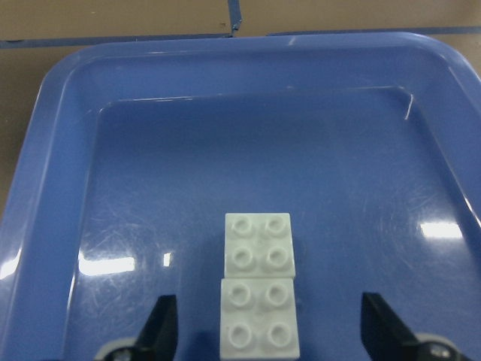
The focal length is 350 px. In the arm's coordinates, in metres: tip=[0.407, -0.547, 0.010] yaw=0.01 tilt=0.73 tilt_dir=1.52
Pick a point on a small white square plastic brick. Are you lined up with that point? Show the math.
Small white square plastic brick: pixel (258, 307)
Going straight down, the gripper lands at: (267, 306)
Gap right in the picture ≈ -0.005 m
Gap up in the picture ≈ -0.004 m
Picture right, in the arm's axes = (cos(yaw), sin(yaw)) = (cos(0.01), sin(0.01)) = (1.000, 0.010)
Picture up, in the arm's axes = (-sin(yaw), cos(yaw)) = (-0.010, 1.000)
Move = gap right × picture right + gap up × picture up = -0.005 × (1.000, 0.010) + (-0.004) × (-0.010, 1.000) = (-0.005, -0.004) m
New position = tip + move = (0.407, -0.547) + (-0.005, -0.004) = (0.402, -0.551) m
Length of the move = √((-0.005)² + (-0.004)²) = 0.006 m
Lined up (within 0.02 m)? 0.006 < 0.02, so yes
